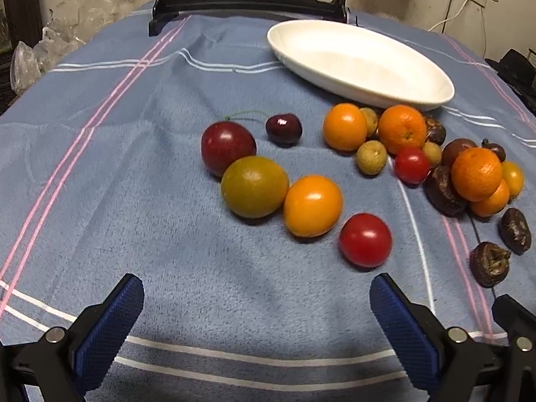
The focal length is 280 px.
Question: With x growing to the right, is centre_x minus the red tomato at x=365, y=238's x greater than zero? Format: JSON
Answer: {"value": "no"}

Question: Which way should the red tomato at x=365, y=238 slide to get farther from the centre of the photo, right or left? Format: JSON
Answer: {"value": "right"}

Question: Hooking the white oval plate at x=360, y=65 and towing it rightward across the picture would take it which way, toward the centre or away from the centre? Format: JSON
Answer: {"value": "away from the centre"}

